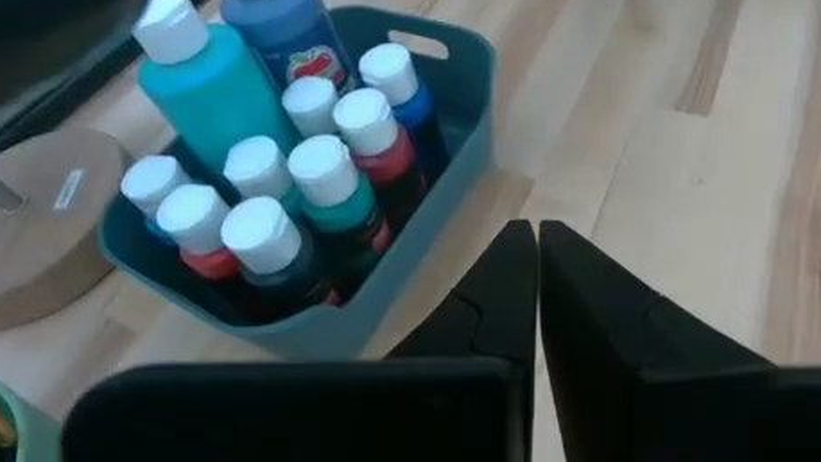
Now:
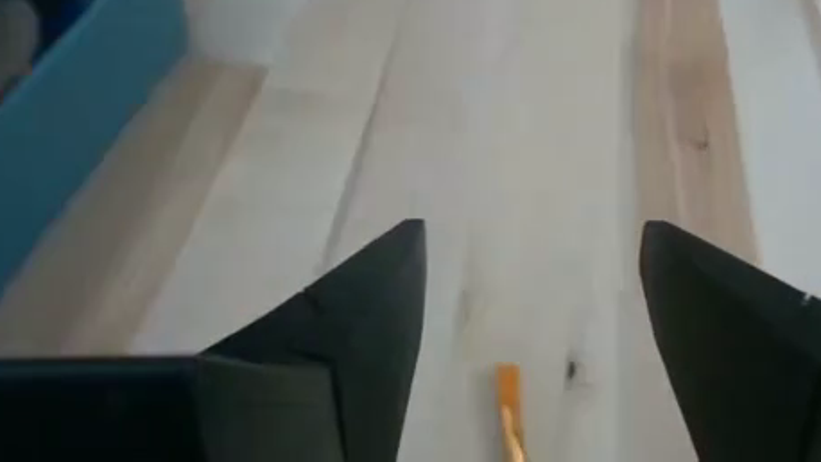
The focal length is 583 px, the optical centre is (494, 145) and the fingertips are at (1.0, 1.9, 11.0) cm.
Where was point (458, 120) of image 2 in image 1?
[651, 233]
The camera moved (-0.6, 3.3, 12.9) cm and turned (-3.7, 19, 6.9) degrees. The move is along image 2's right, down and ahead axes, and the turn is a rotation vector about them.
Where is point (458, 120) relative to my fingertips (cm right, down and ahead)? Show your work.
In image 1: (651, 233)
Lens distortion: small
Without the rotation = (651, 233) rotated by (3.7, -19, -6.9) degrees = (461, 185)
Disparity in y = 185 - 120 = 65 px
Pixels from centre = 185 - 145 = 40 px
Depth = (focal length · move down - pixels from centre · move ahead) / disparity = (583 · 3.3 - 40 · 12.9) / 65 = (1923.9 - 516) / 65 = 1407.9 / 65 = 21.7 cm
Right of the camera = (x - centre x) · depth / focal length = (458 - 494) · 21.7 / 583 = -1.3 cm
Down from the camera = (y - centre y) · depth / focal length = (120 - 145) · 21.7 / 583 = -0.9 cm
From the fingertips = (right, down, depth) - fingertips = (-1.3, -0.9, 21.7) - (1.0, 1.9, 11.0) = (-2.3, -2.8, 10.7) cm
Between the fingers? no
